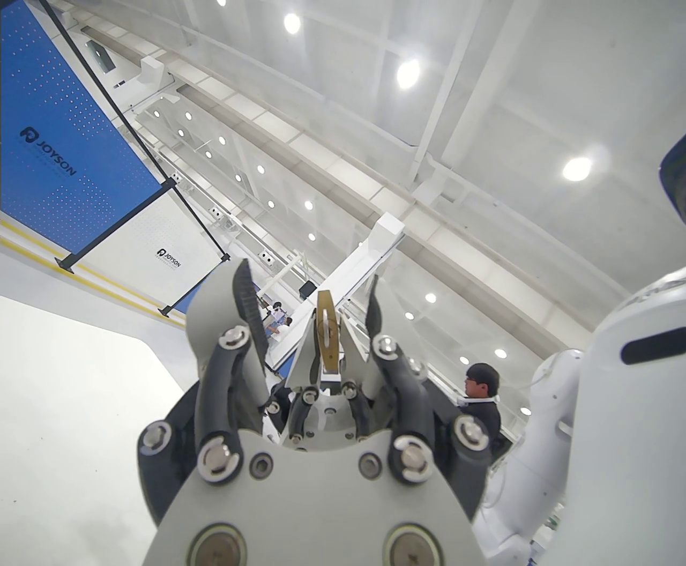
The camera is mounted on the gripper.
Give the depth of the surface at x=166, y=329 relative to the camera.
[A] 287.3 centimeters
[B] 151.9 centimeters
[A]
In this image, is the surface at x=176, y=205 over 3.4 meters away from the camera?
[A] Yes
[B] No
[B]
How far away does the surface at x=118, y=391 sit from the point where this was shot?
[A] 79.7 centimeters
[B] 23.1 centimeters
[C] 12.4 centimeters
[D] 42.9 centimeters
[D]
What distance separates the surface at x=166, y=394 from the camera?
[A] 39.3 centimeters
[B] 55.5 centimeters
[B]
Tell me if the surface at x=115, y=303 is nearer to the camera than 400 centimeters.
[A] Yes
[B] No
[A]
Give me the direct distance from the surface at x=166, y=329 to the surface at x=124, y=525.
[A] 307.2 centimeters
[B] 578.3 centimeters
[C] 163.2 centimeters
[A]
